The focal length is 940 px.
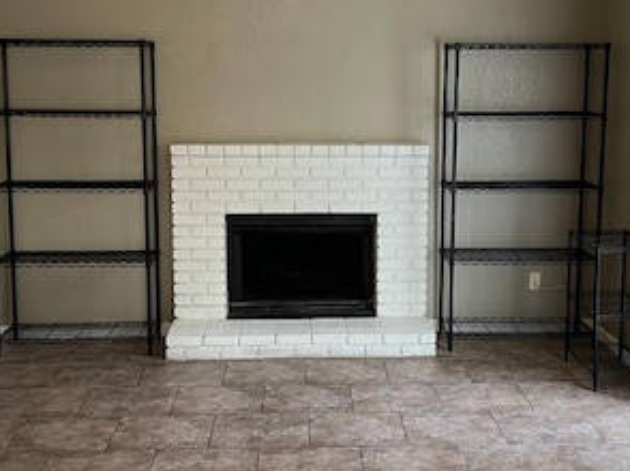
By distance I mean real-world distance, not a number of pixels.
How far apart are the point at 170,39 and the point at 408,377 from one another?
96.5 inches

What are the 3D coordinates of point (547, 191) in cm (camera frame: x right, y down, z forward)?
(147, -28, 589)

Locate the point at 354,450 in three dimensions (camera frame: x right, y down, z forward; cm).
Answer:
(18, 94, 414)

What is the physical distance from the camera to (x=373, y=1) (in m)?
5.63

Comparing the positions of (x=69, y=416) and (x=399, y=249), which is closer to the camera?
(x=69, y=416)

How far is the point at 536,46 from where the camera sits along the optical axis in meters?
5.52

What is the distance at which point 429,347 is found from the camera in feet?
18.0

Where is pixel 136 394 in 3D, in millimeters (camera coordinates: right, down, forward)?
(-923, 823, 4888)

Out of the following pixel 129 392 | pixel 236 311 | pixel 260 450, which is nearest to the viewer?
pixel 260 450

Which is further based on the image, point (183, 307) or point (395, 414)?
point (183, 307)

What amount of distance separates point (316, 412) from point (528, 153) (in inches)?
89.8

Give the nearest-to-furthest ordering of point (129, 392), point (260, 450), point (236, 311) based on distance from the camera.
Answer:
point (260, 450) → point (129, 392) → point (236, 311)

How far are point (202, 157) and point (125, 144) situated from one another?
0.51 meters

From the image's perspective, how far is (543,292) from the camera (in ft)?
19.7

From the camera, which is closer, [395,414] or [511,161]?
[395,414]

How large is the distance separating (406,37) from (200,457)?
2.88 meters

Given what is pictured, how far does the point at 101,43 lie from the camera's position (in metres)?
5.48

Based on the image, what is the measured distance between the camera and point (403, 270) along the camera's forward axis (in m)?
5.80

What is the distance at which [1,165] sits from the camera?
5.72m

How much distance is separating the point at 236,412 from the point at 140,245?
1615mm

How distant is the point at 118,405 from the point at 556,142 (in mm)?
3077

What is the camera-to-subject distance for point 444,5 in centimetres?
566

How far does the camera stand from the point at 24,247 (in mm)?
5827
